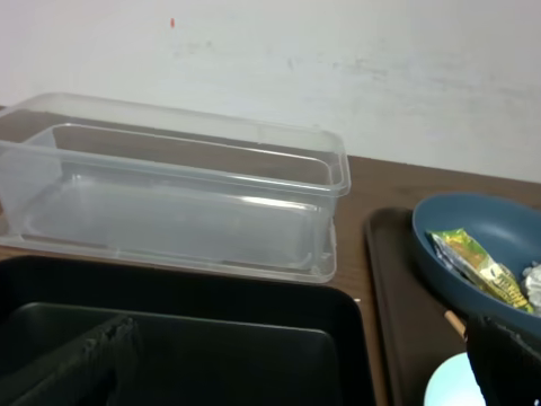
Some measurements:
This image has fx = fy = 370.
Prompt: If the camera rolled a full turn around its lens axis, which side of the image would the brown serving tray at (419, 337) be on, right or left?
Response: right

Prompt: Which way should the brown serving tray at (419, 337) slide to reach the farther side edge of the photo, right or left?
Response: left

